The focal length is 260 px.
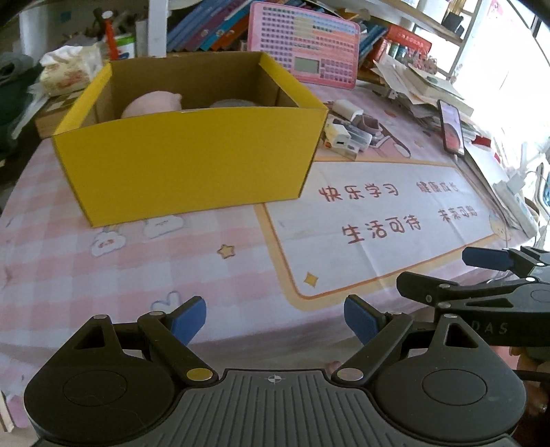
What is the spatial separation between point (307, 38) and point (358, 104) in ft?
0.738

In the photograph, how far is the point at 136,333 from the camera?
3.31 inches

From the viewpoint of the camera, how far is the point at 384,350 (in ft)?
0.227

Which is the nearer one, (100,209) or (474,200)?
(100,209)

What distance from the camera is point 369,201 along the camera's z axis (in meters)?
0.328

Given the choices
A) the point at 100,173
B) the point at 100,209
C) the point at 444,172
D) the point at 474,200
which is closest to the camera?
the point at 100,173

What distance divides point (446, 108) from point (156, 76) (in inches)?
26.64

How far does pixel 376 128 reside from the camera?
41.0 centimetres

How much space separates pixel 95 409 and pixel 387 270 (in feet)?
0.924

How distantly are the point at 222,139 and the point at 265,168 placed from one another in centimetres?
5.9

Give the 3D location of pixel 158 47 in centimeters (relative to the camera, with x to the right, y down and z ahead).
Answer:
(-27.1, -43.9, 42.7)

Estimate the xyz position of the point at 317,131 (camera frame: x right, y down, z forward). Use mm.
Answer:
(39, -100, 227)

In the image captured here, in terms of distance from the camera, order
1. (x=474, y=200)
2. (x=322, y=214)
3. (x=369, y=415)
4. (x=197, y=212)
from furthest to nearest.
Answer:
(x=474, y=200) > (x=322, y=214) > (x=197, y=212) > (x=369, y=415)

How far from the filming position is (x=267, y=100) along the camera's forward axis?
32.8cm

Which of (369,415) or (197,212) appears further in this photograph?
(197,212)

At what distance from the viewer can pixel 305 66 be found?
1.825 feet

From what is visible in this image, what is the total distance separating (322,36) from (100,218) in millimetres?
667

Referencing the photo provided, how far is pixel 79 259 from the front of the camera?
20.2cm

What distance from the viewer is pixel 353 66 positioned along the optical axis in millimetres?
587

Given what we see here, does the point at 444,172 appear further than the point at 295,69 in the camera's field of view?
No

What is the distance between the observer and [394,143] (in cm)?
46.5

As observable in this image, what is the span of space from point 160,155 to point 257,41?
50.4 centimetres

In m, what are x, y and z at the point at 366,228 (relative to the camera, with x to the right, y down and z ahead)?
(0.108, -0.011, 0.297)
